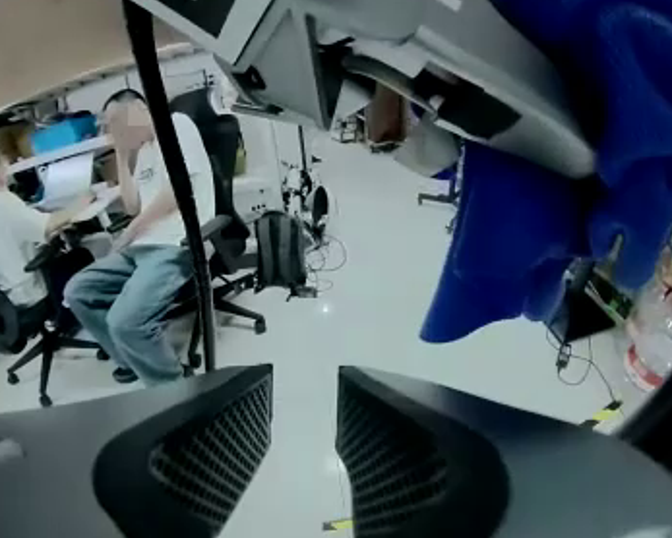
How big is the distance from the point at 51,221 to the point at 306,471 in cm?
126.7

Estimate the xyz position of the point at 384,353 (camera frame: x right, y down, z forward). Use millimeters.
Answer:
(204, 355, 1220)

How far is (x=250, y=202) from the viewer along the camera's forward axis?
60.96 inches

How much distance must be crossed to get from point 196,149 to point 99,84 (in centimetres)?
119.2

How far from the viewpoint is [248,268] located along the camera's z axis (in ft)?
5.122

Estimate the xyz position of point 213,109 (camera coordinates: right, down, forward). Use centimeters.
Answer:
(-48.0, -62.4, 97.7)

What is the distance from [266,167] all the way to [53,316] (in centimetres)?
128.4

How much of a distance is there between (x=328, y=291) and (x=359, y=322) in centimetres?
26.5

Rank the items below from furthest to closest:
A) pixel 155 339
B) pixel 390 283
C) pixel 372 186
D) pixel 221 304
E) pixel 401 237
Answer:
1. pixel 372 186
2. pixel 401 237
3. pixel 390 283
4. pixel 221 304
5. pixel 155 339

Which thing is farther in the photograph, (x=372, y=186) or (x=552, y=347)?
(x=372, y=186)

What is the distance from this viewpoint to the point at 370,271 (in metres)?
1.647

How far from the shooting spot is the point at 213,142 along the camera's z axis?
1018 mm

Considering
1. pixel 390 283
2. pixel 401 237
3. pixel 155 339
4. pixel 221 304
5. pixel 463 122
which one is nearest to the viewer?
pixel 463 122

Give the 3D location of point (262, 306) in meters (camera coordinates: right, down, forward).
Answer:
(-0.373, 0.198, 1.463)

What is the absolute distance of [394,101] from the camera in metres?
2.961

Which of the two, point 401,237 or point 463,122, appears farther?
point 401,237

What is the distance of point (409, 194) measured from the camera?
2423mm

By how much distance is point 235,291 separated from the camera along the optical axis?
1.457 meters

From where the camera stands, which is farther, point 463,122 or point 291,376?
point 291,376

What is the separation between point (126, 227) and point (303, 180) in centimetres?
120.5

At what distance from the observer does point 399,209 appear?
2.209 meters

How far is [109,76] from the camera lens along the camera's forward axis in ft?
3.990

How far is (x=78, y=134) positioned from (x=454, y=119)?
6.023 ft
